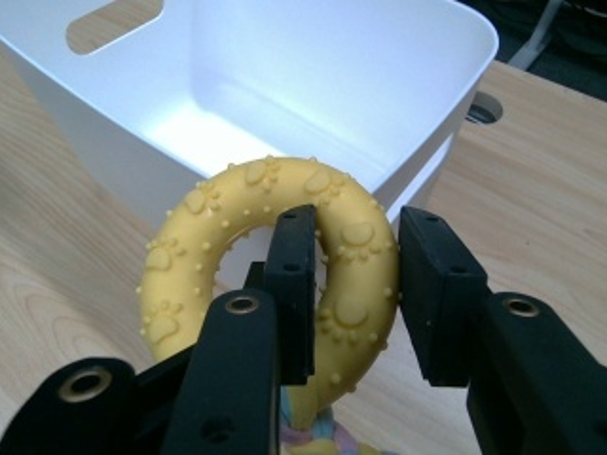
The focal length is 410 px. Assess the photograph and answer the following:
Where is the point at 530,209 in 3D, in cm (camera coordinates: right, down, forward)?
(18.7, -1.5, 33.0)

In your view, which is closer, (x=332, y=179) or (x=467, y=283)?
(x=467, y=283)

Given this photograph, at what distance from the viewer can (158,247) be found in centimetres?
10.0

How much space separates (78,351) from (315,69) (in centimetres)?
26.9

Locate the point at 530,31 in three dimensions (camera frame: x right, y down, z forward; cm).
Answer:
(88.9, -76.9, 156.0)

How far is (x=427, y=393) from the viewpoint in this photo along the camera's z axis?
25.3 centimetres

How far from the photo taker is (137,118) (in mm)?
362

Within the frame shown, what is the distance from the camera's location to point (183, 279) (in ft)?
0.319

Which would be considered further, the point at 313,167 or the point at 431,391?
the point at 431,391

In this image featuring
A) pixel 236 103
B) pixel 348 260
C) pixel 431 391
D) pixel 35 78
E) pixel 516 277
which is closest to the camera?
pixel 348 260

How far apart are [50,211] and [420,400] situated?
0.311 m

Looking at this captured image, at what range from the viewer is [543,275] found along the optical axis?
0.297m

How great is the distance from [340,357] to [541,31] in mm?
1719

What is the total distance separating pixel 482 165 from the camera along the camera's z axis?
35.7 cm

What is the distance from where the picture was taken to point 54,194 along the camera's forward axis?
0.346 metres

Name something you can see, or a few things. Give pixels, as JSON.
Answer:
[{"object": "yellow rubber ring toy", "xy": [357, 279]}]

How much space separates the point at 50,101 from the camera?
0.755 ft

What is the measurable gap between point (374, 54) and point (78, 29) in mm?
368
